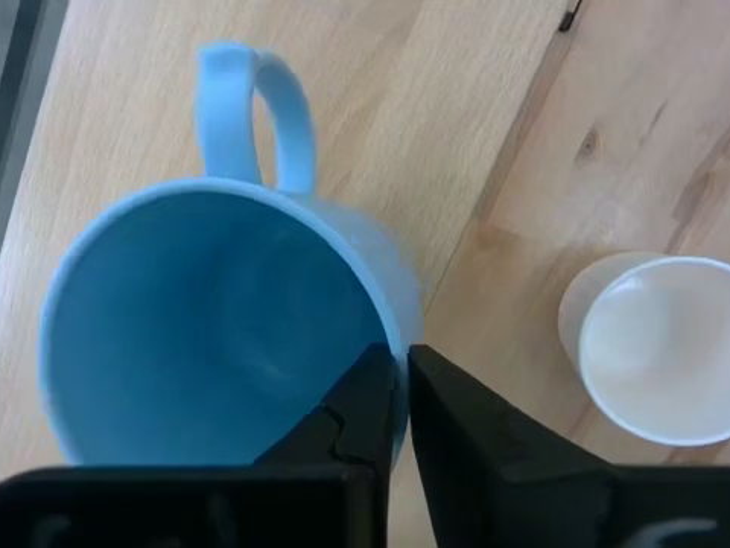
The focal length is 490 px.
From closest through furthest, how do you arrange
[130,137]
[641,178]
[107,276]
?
[107,276] → [130,137] → [641,178]

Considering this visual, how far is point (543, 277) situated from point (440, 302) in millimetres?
68

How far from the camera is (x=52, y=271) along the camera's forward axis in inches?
8.85

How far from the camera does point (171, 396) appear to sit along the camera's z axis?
138 mm

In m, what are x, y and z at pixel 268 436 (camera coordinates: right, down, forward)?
(-0.030, 0.049, 0.149)

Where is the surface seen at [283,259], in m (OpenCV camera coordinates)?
(-0.028, -0.005, 0.170)

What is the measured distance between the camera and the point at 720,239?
292mm

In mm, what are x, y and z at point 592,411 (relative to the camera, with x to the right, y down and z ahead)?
(146, 89, 317)

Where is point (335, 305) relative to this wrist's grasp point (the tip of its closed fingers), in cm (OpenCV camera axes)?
(-1.9, -0.9, 6.6)

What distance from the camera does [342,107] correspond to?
18.9 centimetres

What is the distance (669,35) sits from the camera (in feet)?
0.947

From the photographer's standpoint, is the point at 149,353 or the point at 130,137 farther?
the point at 130,137

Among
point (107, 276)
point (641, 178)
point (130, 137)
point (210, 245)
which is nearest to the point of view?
point (107, 276)

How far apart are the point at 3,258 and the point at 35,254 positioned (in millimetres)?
20

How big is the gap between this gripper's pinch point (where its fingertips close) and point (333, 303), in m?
0.070

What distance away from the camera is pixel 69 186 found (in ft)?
0.718

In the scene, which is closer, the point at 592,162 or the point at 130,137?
the point at 130,137

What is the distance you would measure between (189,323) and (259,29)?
12.0 centimetres

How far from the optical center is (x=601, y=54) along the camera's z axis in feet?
0.976

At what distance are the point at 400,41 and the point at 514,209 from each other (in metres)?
0.164

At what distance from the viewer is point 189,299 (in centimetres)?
15.1

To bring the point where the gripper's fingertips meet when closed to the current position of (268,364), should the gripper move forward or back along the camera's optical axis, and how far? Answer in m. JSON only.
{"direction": "forward", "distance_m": 0.061}

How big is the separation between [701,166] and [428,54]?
0.681 feet

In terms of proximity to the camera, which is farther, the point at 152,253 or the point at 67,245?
the point at 67,245

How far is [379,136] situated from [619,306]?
0.206 metres

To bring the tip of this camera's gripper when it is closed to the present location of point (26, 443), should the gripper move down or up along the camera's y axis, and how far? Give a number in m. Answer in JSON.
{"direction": "down", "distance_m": 0.064}

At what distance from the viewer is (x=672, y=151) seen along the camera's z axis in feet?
0.963
